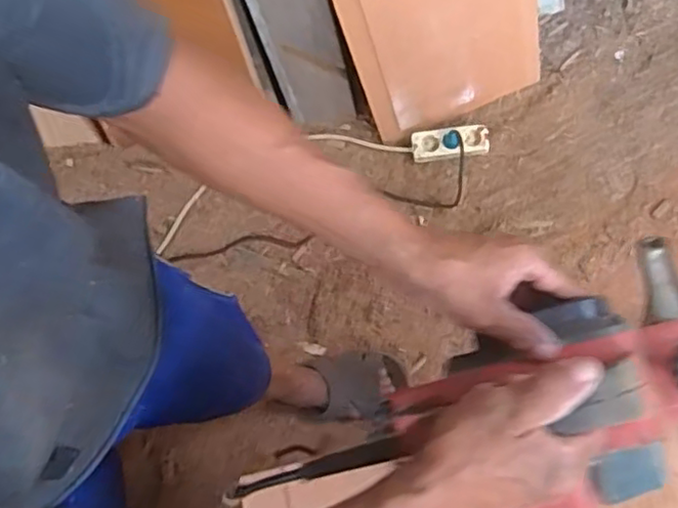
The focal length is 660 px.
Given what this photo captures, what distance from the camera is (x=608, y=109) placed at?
132.9cm

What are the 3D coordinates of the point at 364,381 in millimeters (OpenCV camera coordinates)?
(59, 242, 1284)

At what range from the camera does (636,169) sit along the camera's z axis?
1.300 meters

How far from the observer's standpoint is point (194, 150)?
0.462 meters

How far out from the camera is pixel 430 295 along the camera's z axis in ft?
1.484

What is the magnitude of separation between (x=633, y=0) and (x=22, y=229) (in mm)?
1421

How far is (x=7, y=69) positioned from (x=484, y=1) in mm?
998

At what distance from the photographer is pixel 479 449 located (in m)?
0.373

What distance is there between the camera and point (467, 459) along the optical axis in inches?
14.63

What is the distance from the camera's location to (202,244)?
4.498ft

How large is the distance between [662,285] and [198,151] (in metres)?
0.387

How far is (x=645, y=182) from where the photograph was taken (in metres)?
1.292

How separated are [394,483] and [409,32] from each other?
93.6 cm

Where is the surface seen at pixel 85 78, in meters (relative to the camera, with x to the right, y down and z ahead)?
(-0.140, -0.102, 0.397)

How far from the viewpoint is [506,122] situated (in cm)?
135.7

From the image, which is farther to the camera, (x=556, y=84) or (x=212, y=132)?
(x=556, y=84)

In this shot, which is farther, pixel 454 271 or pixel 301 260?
pixel 301 260

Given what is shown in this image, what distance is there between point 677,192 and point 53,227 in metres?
1.225

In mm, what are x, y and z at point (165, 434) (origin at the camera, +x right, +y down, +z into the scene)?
(-311, 335, 1317)

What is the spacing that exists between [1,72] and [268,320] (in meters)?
1.025
